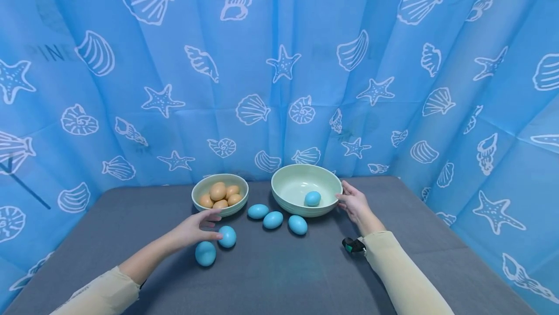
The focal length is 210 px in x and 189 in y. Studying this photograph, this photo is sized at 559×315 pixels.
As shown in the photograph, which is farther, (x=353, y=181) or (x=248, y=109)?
(x=353, y=181)

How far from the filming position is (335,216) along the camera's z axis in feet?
1.968

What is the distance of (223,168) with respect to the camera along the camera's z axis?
0.693 m

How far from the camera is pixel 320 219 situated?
0.587 m

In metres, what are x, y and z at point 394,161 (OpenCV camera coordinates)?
(0.455, 0.022, 0.795)

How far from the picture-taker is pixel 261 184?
0.709m

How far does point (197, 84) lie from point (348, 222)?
57.3 cm

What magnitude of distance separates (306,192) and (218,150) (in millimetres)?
307

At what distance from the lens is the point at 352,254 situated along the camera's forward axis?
1.641 ft

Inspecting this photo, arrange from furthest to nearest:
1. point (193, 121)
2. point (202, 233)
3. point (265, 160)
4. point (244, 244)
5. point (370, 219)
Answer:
point (265, 160) > point (193, 121) > point (244, 244) > point (370, 219) > point (202, 233)

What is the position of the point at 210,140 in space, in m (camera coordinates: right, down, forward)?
(-0.195, -0.052, 0.620)

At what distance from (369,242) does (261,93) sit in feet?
1.542

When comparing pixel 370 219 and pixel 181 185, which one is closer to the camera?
pixel 370 219

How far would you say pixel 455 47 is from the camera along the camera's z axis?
0.530 metres

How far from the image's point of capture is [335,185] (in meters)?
0.627

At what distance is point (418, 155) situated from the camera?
74.3cm

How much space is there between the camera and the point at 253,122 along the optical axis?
61.0cm

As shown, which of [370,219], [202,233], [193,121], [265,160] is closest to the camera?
[202,233]

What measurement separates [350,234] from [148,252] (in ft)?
1.510

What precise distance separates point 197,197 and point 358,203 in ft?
1.388

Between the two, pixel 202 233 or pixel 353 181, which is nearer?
pixel 202 233

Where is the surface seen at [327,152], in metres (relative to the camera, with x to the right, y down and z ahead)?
(0.176, -0.016, 0.707)

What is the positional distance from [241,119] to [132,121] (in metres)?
0.293
